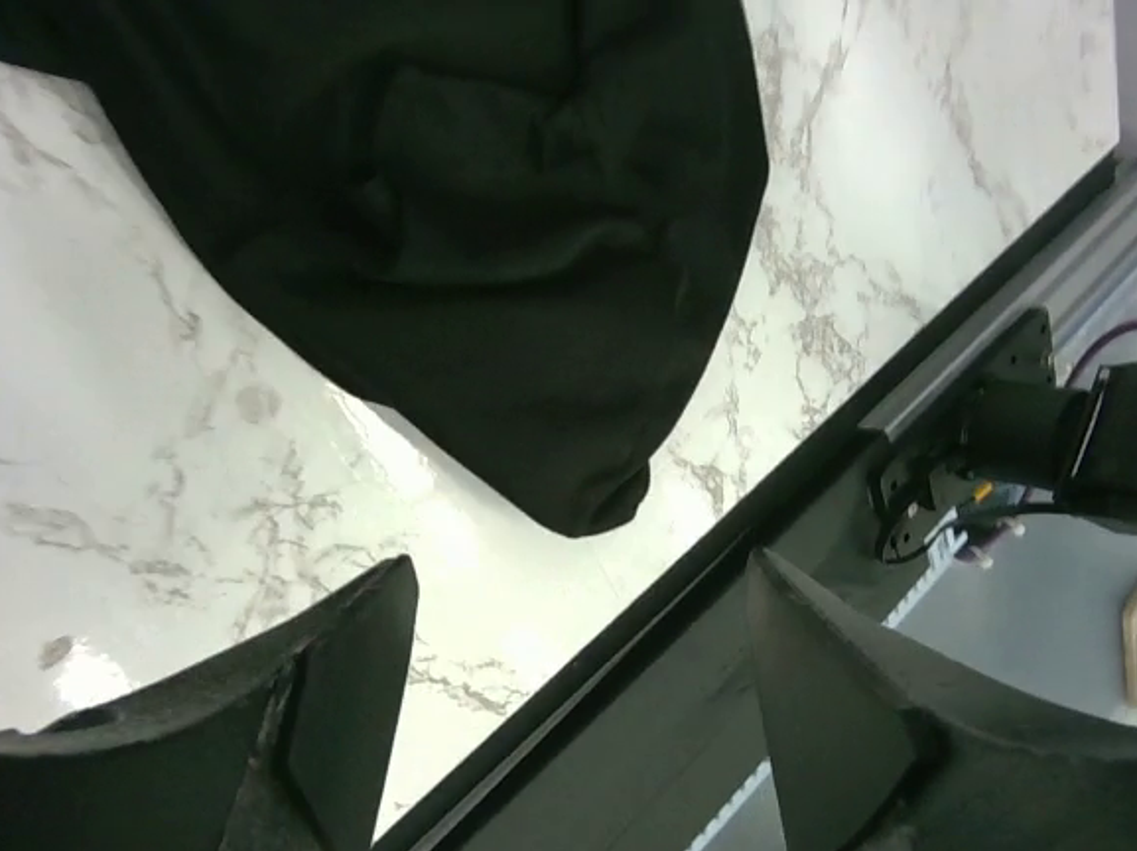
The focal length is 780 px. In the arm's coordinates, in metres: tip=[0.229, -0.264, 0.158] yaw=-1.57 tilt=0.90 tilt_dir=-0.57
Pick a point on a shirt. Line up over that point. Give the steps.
Shirt: pixel (477, 237)
Where the gripper would land: (345, 477)
Gap right in the picture ≈ 0.035 m
Gap up in the picture ≈ 0.078 m
Picture right, in the arm's axes = (cos(yaw), sin(yaw)) = (cos(-1.57), sin(-1.57)) = (0.001, -1.000)
Picture up, in the arm's axes = (-sin(yaw), cos(yaw)) = (1.000, 0.001)
Move = gap right · picture right + gap up · picture up = 0.035 · (0.001, -1.000) + 0.078 · (1.000, 0.001) = (0.078, -0.035) m
New position = tip + move = (0.229, -0.264) + (0.078, -0.035) = (0.307, -0.299) m
Length of the move = √(0.078² + (-0.035)²) = 0.085 m
Lined up before moving (within 0.02 m)? 0.085 ≥ 0.02, so no
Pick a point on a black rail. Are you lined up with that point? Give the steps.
Black rail: pixel (810, 475)
Where the gripper would land: (345, 477)
Gap right in the picture ≈ 0.260 m
Gap up in the picture ≈ -0.025 m
Picture right, in the arm's axes = (cos(yaw), sin(yaw)) = (cos(-1.57), sin(-1.57)) = (0.001, -1.000)
Picture up, in the arm's axes = (-sin(yaw), cos(yaw)) = (1.000, 0.001)
Move = gap right · picture right + gap up · picture up = 0.260 · (0.001, -1.000) + (-0.025) · (1.000, 0.001) = (-0.025, -0.260) m
New position = tip + move = (0.229, -0.264) + (-0.025, -0.260) = (0.204, -0.524) m
Length of the move = √((-0.025)² + (-0.260)²) = 0.261 m
Lined up (within 0.02 m)? 0.261 ≥ 0.02, so no
